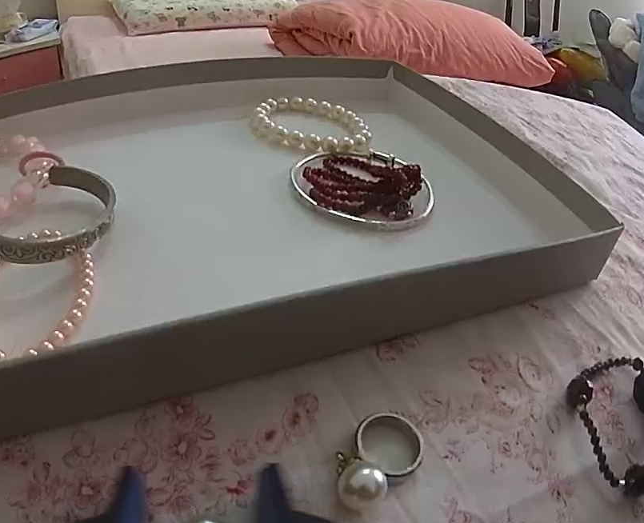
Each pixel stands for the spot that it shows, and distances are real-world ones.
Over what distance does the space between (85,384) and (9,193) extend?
0.411 feet

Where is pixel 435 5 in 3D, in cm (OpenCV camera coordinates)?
(37.1, -75.9, 128.9)

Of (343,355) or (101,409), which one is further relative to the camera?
(343,355)

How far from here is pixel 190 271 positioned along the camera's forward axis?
0.586 ft

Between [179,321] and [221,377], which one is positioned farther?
[221,377]

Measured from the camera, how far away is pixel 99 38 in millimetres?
1447

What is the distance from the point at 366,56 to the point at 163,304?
108.0 centimetres

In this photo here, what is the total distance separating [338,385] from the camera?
5.97 inches

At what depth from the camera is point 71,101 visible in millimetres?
252

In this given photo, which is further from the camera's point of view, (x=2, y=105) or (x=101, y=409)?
(x=2, y=105)

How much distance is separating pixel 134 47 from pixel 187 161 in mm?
1387

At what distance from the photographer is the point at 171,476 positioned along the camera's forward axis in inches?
4.62

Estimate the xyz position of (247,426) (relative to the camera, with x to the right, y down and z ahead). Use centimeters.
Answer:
(-2.1, 4.7, 13.4)

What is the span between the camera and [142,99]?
272 millimetres

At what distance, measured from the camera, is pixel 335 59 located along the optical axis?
32.4 centimetres

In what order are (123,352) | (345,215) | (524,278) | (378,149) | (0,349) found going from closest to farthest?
(123,352), (0,349), (524,278), (345,215), (378,149)

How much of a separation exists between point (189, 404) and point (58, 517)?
0.05 m

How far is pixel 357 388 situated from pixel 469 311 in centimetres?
5.7

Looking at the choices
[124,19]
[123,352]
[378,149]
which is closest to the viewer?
[123,352]

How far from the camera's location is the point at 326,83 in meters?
0.33

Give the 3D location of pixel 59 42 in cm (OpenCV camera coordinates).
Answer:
(-87.3, -85.0, 148.5)

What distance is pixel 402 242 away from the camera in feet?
0.71

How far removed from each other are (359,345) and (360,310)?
0.02 metres
